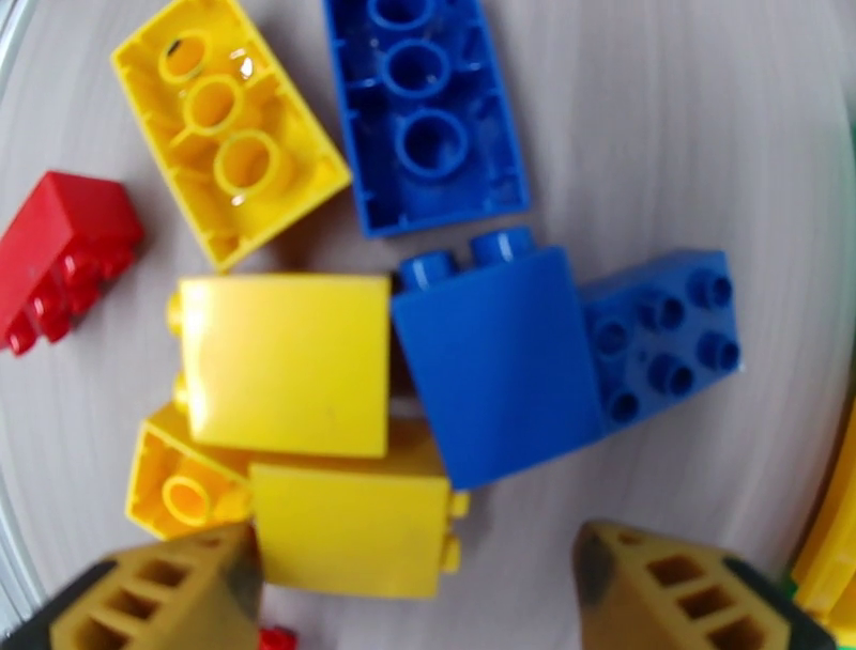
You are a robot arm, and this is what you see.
**Which way, left or right in the camera's view, would the blue brick near <492, 362> move if kicked on the side turned away from the yellow brick near <354, 530>?**
Left.

**To give the yellow brick near <354, 530> more sideways clearance from the blue brick near <492, 362>, which way should the yellow brick near <354, 530> be slid in the image, right or left?**
Left.

